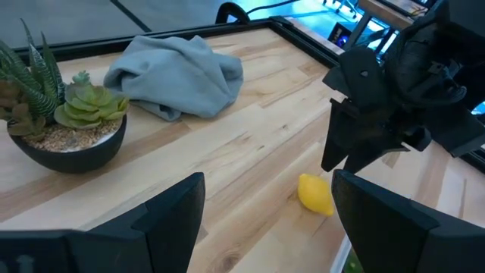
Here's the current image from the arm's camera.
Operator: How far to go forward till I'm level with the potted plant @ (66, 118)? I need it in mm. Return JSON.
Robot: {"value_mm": 132}
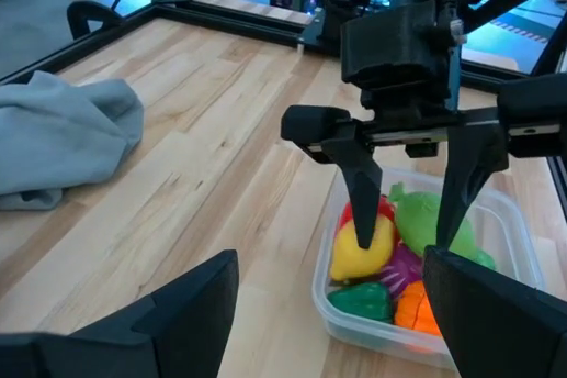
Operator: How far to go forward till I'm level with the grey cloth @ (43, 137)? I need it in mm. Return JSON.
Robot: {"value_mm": 257}
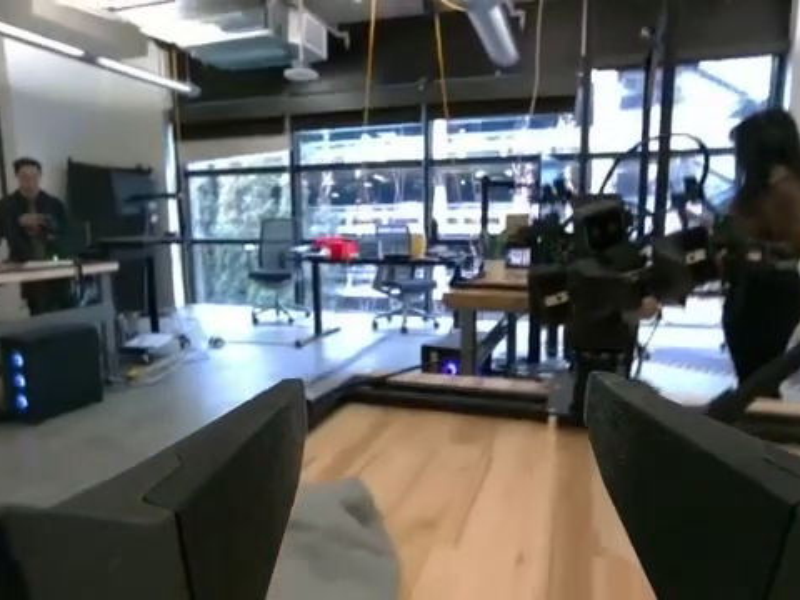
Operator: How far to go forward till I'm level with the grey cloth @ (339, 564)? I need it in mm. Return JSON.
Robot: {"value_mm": 197}
